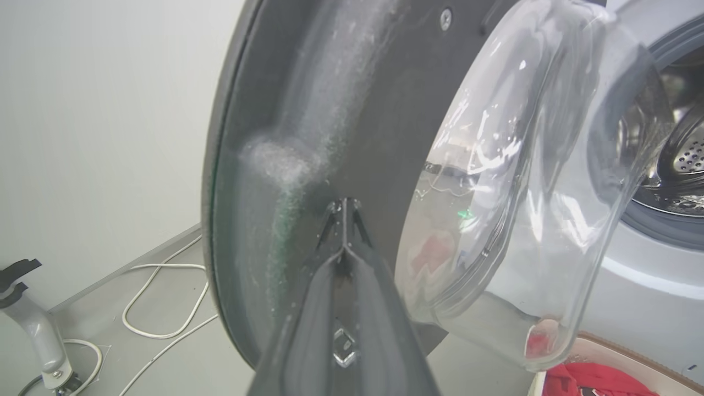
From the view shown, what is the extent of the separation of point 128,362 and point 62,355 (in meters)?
0.14

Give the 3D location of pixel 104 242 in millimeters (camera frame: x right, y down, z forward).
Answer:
(-821, 180, 871)

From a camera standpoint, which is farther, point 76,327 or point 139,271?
point 139,271

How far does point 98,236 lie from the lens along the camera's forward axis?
0.85 m

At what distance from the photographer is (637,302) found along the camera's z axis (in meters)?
0.45

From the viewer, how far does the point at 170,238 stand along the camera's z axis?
102.5 centimetres

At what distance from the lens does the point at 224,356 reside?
2.157ft

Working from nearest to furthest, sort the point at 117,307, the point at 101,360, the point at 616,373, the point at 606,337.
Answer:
1. the point at 616,373
2. the point at 606,337
3. the point at 101,360
4. the point at 117,307

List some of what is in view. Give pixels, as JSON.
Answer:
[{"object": "bulging glass window", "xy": [511, 192]}]

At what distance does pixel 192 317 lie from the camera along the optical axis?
78.8cm

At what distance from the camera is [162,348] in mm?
705

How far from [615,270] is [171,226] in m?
1.27

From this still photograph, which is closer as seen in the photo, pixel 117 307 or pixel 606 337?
pixel 606 337

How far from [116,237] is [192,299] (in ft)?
1.15

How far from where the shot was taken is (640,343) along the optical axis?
0.47m

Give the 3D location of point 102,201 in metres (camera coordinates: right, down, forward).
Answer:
(-0.768, 0.039, 0.809)

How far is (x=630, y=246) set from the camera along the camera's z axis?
43.1 centimetres

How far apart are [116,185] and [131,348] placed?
0.48 meters
